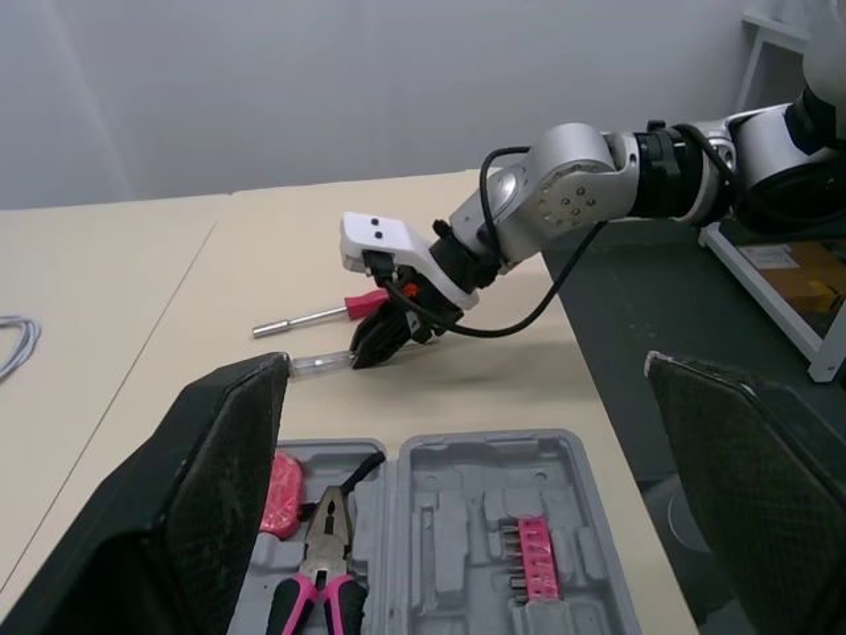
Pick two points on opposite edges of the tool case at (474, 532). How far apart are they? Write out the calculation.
Actual span ≈ 14.3 cm
Edge pixels: (354, 532), (610, 532)
Apparent span = 610 - 354 = 256 px
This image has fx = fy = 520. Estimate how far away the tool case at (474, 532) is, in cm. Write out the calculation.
Distance from the camera = focal length * actual span / apparent span = 520 * 14.3 / 256 = 29.0 cm
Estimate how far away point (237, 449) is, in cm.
7.4
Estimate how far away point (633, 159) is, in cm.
33.3
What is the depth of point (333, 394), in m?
0.40
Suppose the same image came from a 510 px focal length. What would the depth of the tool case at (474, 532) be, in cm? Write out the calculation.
Distance from the camera = focal length * actual span / apparent span = 510 * 14.3 / 256 = 28.5 cm
